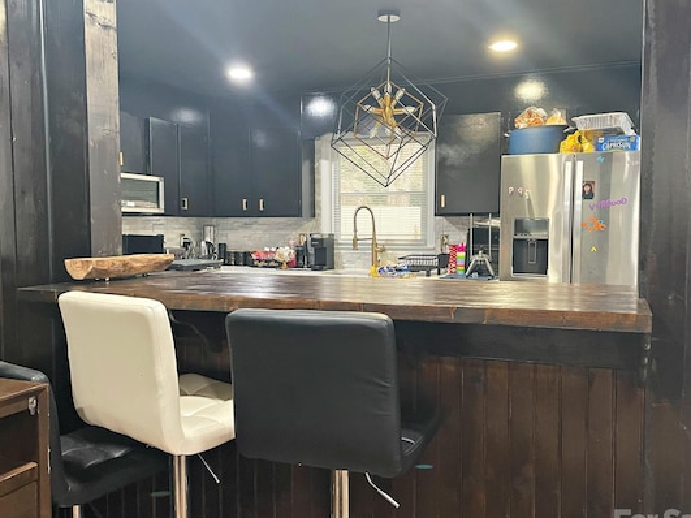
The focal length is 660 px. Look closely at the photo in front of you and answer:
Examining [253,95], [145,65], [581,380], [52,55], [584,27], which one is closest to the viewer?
[581,380]

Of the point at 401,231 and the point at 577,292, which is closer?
the point at 577,292

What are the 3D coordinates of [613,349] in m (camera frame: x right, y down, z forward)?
(0.71, 0.24, 1.76)

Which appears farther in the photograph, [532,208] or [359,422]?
[532,208]

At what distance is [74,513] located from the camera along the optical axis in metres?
1.85

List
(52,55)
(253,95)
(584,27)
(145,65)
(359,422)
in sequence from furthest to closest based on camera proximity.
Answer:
(253,95), (145,65), (584,27), (52,55), (359,422)

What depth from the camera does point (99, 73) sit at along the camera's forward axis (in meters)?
2.31

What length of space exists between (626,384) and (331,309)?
81 centimetres

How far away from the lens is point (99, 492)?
5.54ft

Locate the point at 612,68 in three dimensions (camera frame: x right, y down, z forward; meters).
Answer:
(1.92, -1.37, 4.85)

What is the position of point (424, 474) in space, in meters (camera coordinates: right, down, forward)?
(0.24, 0.64, 1.97)

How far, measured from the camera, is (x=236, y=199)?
19.8ft

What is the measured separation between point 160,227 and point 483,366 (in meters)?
4.55

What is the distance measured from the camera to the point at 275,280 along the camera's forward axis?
7.76 feet

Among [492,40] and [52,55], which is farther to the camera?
[492,40]

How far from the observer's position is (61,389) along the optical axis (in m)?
2.21

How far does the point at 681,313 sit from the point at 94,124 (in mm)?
1911

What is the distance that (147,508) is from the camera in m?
2.30

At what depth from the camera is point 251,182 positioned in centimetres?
597

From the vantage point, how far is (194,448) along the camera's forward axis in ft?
5.56

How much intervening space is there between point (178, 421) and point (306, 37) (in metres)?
3.12

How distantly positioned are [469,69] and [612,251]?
1.75 metres

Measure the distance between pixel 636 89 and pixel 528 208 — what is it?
1.19 m
